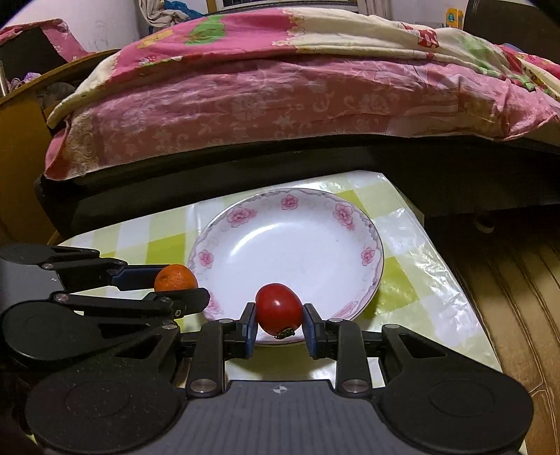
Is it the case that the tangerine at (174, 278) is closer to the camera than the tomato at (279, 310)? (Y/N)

N

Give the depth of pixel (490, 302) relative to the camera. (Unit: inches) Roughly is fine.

18

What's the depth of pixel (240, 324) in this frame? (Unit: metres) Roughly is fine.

0.11

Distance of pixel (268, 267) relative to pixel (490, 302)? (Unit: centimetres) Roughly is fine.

56

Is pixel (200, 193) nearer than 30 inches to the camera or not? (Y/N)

Y

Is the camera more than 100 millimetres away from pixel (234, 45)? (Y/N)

Y

